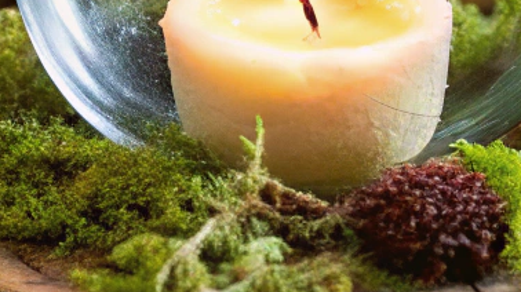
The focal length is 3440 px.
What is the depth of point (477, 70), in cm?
74.4
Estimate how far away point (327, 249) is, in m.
0.72
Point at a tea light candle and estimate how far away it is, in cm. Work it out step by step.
Location: (309, 59)
Endpoints: (160, 28), (444, 86)
Size in the image = sqrt((444 - 160)**2 + (86 - 28)**2) = 290 px
Real size ~ 6.1 cm
Depth = focal length * real size / size in the image = 3440 * 6.1 / 290 = 72.4 cm
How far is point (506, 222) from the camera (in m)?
0.72
